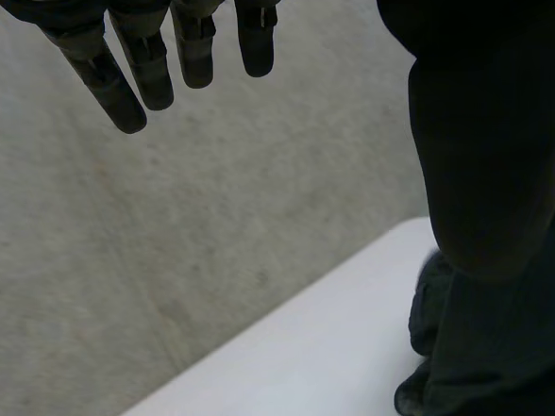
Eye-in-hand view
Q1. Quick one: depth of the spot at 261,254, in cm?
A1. Depth: 74.0 cm.

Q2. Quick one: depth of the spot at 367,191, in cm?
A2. Depth: 90.0 cm.

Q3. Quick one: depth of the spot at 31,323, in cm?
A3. Depth: 53.0 cm.

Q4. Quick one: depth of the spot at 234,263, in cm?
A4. Depth: 70.7 cm.

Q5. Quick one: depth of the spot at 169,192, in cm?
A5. Depth: 65.0 cm.

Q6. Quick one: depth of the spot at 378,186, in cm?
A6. Depth: 92.0 cm.

